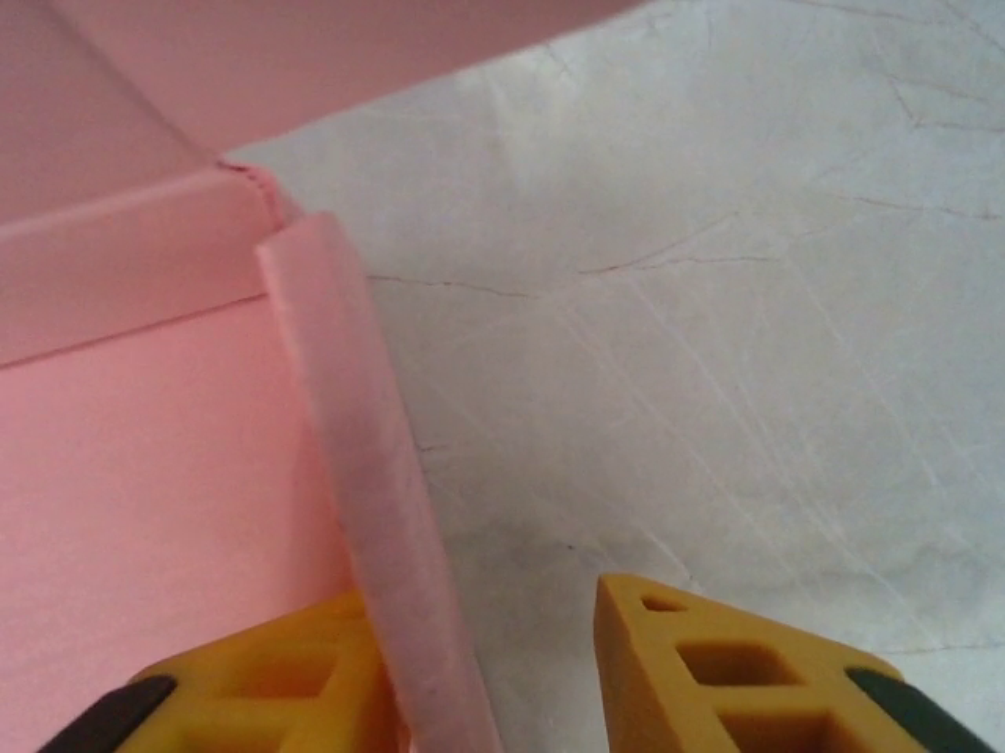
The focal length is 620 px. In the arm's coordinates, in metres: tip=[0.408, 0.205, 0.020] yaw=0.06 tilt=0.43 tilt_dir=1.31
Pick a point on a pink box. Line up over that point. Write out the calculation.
Pink box: pixel (182, 458)
Going straight down, the gripper lands at: (500, 597)
Gap right in the image: about -0.046 m
Gap up in the image: about 0.025 m
Image right, in the arm's axes = (cos(yaw), sin(yaw)) = (cos(0.06), sin(0.06)) = (0.998, 0.060)
Image up, in the arm's axes = (-sin(yaw), cos(yaw)) = (-0.060, 0.998)
Move = gap right * image right + gap up * image up = -0.046 * (0.998, 0.060) + 0.025 * (-0.060, 0.998) = (-0.047, 0.022) m
Goal = tip + move = (0.408, 0.205) + (-0.047, 0.022) = (0.361, 0.227) m
Distance to move = sqrt((-0.047)^2 + 0.022^2) = 0.052 m
Lined up already (within 0.02 m)? 0.052 >= 0.02, so no
